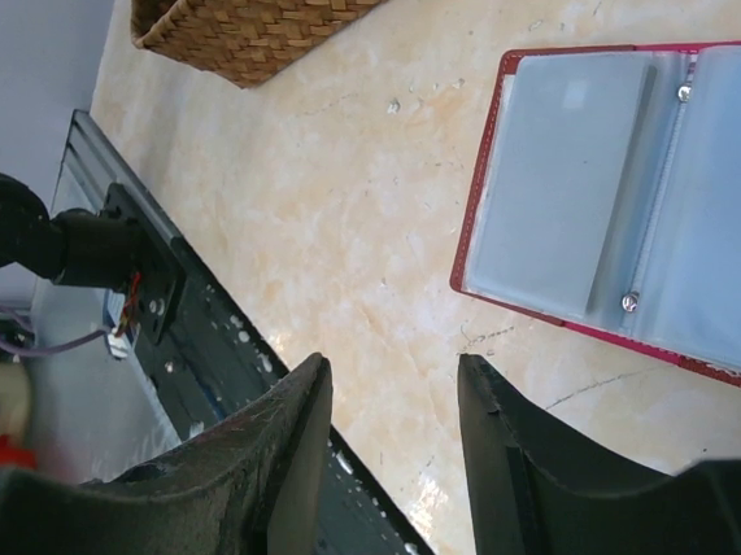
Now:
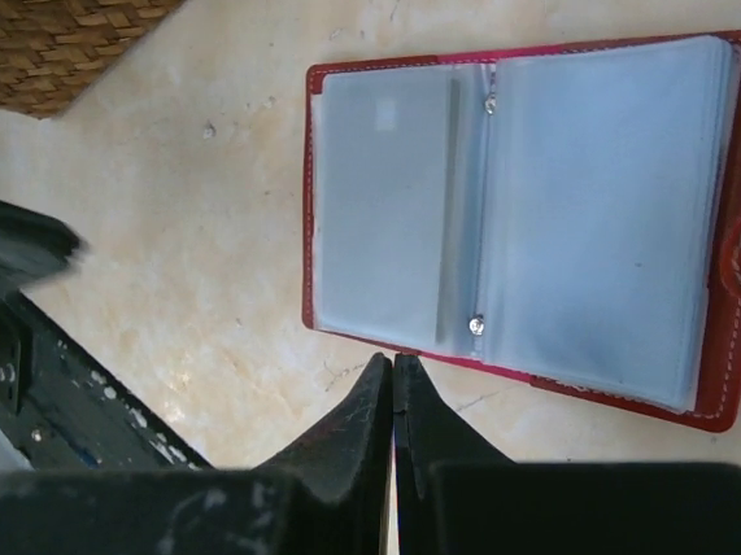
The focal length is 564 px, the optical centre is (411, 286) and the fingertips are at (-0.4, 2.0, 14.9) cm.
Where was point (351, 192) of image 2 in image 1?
[524, 166]
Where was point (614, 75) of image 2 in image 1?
out of view
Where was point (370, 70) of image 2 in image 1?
[568, 54]
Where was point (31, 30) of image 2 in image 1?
[268, 3]
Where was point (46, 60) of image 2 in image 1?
[268, 32]
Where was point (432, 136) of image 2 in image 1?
[619, 117]
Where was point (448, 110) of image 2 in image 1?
[640, 94]
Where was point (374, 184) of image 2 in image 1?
[550, 159]
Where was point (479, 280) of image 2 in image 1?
[641, 258]
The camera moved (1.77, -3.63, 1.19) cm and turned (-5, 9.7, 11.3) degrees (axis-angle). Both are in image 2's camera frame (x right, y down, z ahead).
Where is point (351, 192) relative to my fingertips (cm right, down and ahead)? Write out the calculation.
Same point in image 1: (524, 166)
Lens distortion: small
Without the rotation = (524, 166) rotated by (5, -9.7, -11.3) degrees = (399, 105)
Disparity in y = 105 - 192 = -87 px
Pixels from centre = 105 - 286 = -181 px
Depth = (focal length · move down - pixels from centre · move ahead) / disparity = (564 · (-3.63) - (-181) · 1.19) / (-87) = (-2047.32 - (-215.39)) / (-87) = -1831.93 / (-87) = 21.1 cm
Right of the camera = (x - centre x) · depth / focal length = (351 - 411) · 21.1 / 564 = -2.2 cm
Down from the camera = (y - centre y) · depth / focal length = (192 - 286) · 21.1 / 564 = -3.5 cm
Offset = (right, down, depth) - fingertips = (-2.2, -3.5, 21.1) - (-0.4, 2.0, 14.9) = (-1.8, -5.5, 6.2) cm
Between the fingers? no
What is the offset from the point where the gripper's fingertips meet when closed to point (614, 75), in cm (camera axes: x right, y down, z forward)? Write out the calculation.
Same point in image 1: out of view, so can't triangulate
Depth ≈ 14.9 cm
Right of the camera = (x - centre x) · depth / focal length = (614 - 411) · 14.9 / 564 = 5.4 cm
Down from the camera = (y - centre y) · depth / focal length = (75 - 286) · 14.9 / 564 = -5.6 cm
Offset = (right, down, depth) - fingertips = (5.4, -5.6, 14.9) - (-0.4, 2.0, 14.9) = (5.8, -7.6, 0.0) cm
Between the fingers? no
